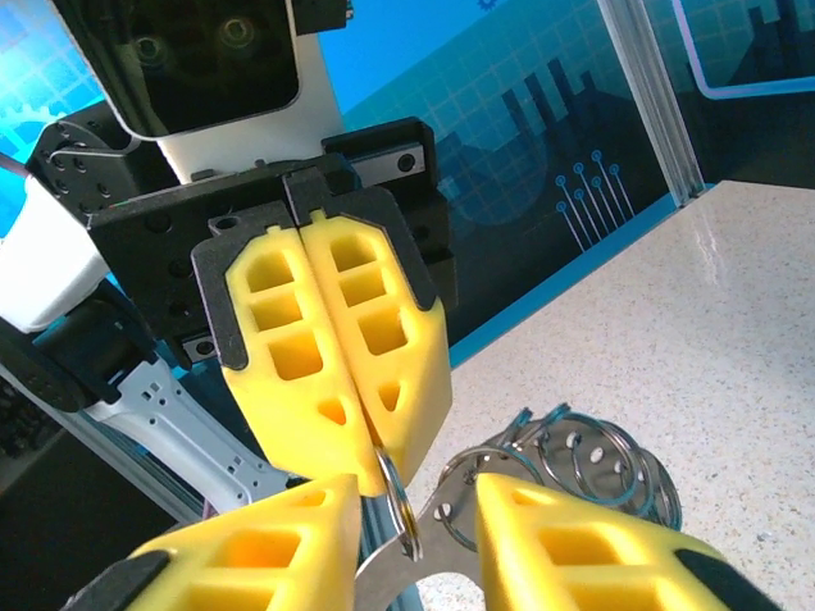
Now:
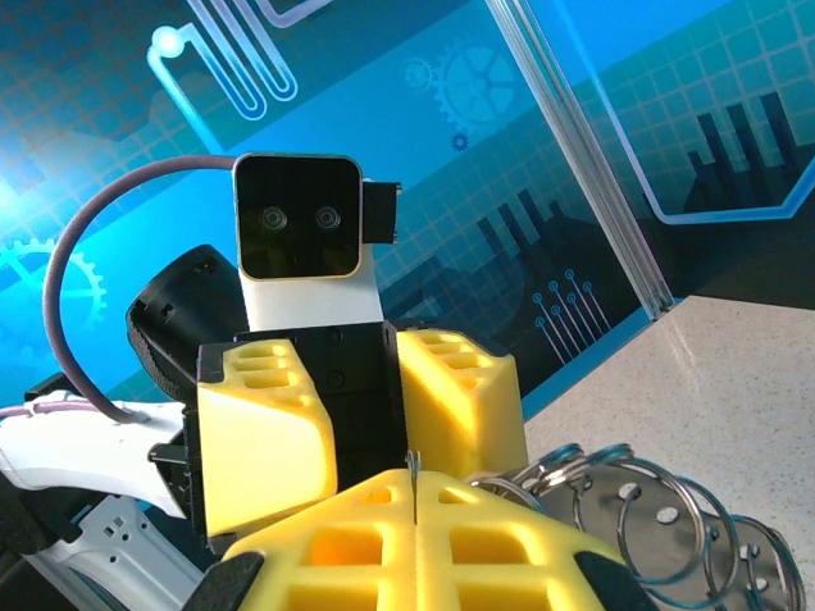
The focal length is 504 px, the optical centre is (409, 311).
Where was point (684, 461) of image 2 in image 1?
[703, 345]
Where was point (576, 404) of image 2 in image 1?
[593, 290]
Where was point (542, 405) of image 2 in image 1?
[559, 291]
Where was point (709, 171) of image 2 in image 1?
[770, 31]
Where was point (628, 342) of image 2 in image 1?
[652, 229]
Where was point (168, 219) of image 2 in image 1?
hidden
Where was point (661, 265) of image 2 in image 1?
[696, 147]
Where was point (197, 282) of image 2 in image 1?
moved
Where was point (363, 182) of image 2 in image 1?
moved
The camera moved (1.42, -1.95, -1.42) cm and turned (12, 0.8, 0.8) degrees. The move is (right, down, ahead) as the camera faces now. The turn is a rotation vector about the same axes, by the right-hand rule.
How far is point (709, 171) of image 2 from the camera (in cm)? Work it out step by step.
Same point in image 1: (770, 31)
Lens distortion: small
With the camera's turn undone = (770, 31) rotated by (-12, -0.8, -0.8) degrees = (726, 154)
Parallax in x = 726 − 709 = 17 px
Pixels from centre = 726 − 409 = 317 px
Depth = (focal length × move right − pixels from centre × move ahead) ÷ parallax = (504 × 1.42 − 317 × (-1.42)) ÷ 17 = (715.68 − (-450.14)) ÷ 17 = 1165.82 ÷ 17 = 68.6 cm
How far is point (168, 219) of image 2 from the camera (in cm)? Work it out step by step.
Same point in image 1: hidden, so can't triangulate
Estimated depth ≈ 71.3 cm
